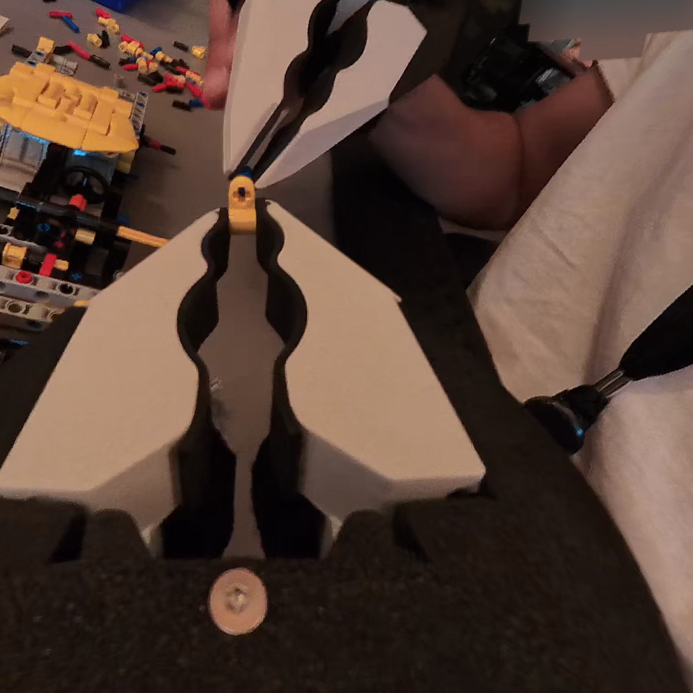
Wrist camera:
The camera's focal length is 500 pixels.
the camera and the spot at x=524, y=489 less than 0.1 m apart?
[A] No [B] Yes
B
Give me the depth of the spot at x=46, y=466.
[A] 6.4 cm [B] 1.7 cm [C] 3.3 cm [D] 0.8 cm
A
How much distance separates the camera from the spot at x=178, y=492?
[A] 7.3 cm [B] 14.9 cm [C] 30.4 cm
A
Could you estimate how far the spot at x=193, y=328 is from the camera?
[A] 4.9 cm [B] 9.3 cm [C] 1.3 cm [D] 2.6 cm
B
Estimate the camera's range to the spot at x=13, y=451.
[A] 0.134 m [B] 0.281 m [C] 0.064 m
C
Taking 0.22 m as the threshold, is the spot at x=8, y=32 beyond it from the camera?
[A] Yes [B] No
A
